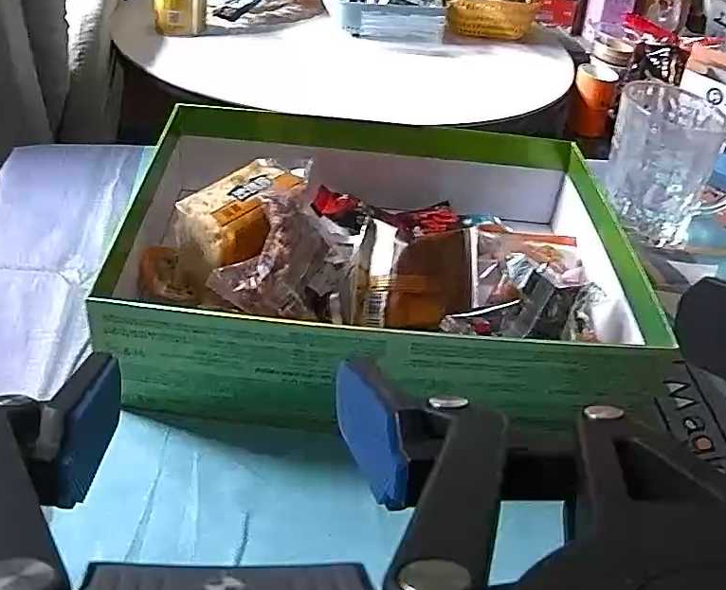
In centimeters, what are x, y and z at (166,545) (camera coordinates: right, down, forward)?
(-7.9, 10.8, 28.1)

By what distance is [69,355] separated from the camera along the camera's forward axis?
35.6 centimetres

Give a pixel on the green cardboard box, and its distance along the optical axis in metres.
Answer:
(241, 363), 0.315 metres

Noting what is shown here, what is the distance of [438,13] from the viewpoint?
1.040 metres

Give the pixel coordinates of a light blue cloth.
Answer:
(225, 489)

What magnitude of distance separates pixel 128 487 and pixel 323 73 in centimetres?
74.6

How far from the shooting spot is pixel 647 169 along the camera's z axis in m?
0.475

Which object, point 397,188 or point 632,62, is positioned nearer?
point 397,188

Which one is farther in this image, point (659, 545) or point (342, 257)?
point (342, 257)

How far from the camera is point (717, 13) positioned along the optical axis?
2.579 metres

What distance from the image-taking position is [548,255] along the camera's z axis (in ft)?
1.424

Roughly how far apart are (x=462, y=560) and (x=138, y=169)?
0.491 m

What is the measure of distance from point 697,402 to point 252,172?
0.974 feet

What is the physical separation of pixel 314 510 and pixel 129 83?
2.693 ft

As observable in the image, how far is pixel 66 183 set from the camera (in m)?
0.484

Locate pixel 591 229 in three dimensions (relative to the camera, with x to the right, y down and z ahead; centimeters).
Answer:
(14.7, -3.8, 43.7)

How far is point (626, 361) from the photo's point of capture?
31.8 centimetres

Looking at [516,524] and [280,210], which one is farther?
[280,210]

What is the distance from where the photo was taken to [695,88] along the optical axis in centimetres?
85.9

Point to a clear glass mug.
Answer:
(665,167)
